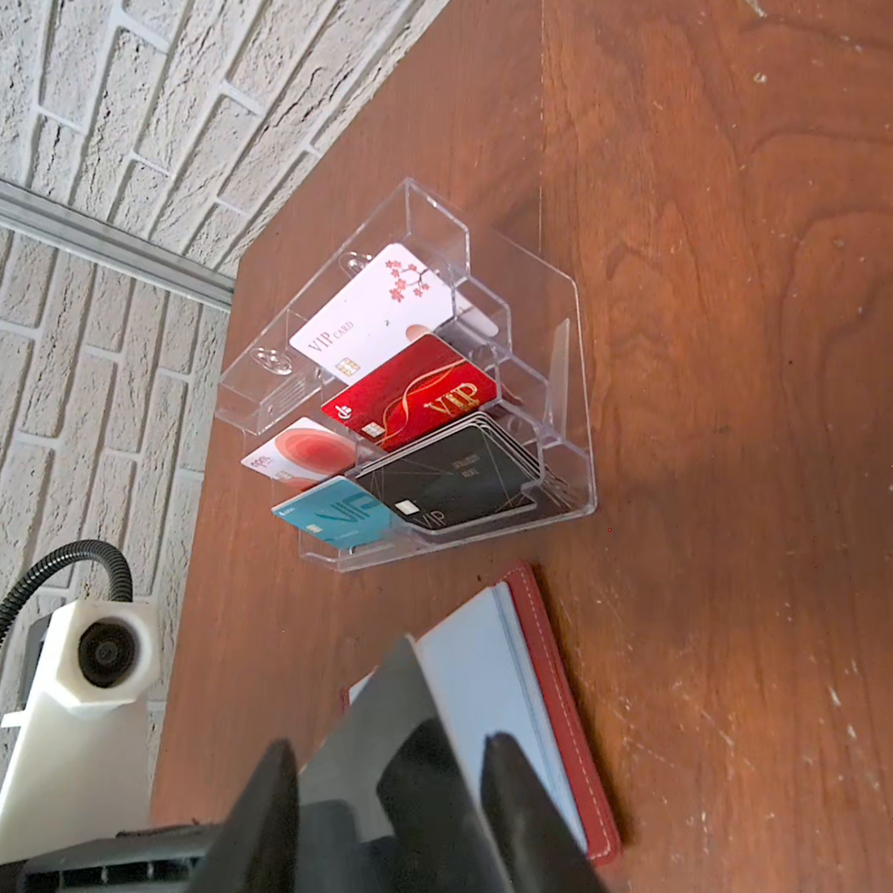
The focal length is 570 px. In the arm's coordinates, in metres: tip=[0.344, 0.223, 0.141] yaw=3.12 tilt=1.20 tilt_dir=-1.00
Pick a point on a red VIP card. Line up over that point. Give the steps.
Red VIP card: at (424, 390)
Going straight down, the gripper lands at: (382, 770)
Error right in the image: about -0.081 m (as if seen from straight overhead; perspective puts the point's pixel right of the landing spot)
Error up in the image: about 0.128 m
Image right, in the arm's axes = (cos(yaw), sin(yaw)) = (cos(3.12), sin(3.12)) = (-1.000, 0.022)
Image up, in the arm's axes = (-sin(yaw), cos(yaw)) = (-0.022, -1.000)
Move = error right * image right + error up * image up = -0.081 * (-1.000, 0.022) + 0.128 * (-0.022, -1.000) = (0.078, -0.130) m
Goal = tip + move = (0.344, 0.223) + (0.078, -0.130) = (0.422, 0.093) m
Length of the move = sqrt(0.078^2 + (-0.130)^2) = 0.152 m
Lined up before the move (within 0.02 m)? 0.152 >= 0.02, so no
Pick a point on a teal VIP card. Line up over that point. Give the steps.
Teal VIP card: at (334, 510)
Going straight down, the gripper lands at: (382, 770)
Error right in the image: about -0.187 m
Error up in the image: about 0.109 m
Image right, in the arm's axes = (cos(yaw), sin(yaw)) = (cos(3.12), sin(3.12)) = (-1.000, 0.022)
Image up, in the arm's axes = (-sin(yaw), cos(yaw)) = (-0.022, -1.000)
Move = error right * image right + error up * image up = -0.187 * (-1.000, 0.022) + 0.109 * (-0.022, -1.000) = (0.185, -0.113) m
Goal = tip + move = (0.344, 0.223) + (0.185, -0.113) = (0.529, 0.110) m
Length of the move = sqrt(0.185^2 + (-0.113)^2) = 0.217 m
Lined up before the move (within 0.02 m)? 0.217 >= 0.02, so no
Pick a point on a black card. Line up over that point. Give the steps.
Black card: at (452, 479)
Going straight down, the gripper lands at: (382, 770)
Error right in the image: about -0.087 m (as if seen from straight overhead; perspective puts the point's pixel right of the landing spot)
Error up in the image: about 0.096 m
Image right, in the arm's axes = (cos(yaw), sin(yaw)) = (cos(3.12), sin(3.12)) = (-1.000, 0.022)
Image up, in the arm's axes = (-sin(yaw), cos(yaw)) = (-0.022, -1.000)
Move = error right * image right + error up * image up = -0.087 * (-1.000, 0.022) + 0.096 * (-0.022, -1.000) = (0.085, -0.098) m
Goal = tip + move = (0.344, 0.223) + (0.085, -0.098) = (0.429, 0.125) m
Length of the move = sqrt(0.085^2 + (-0.098)^2) = 0.130 m
Lined up before the move (within 0.02 m)? 0.130 >= 0.02, so no
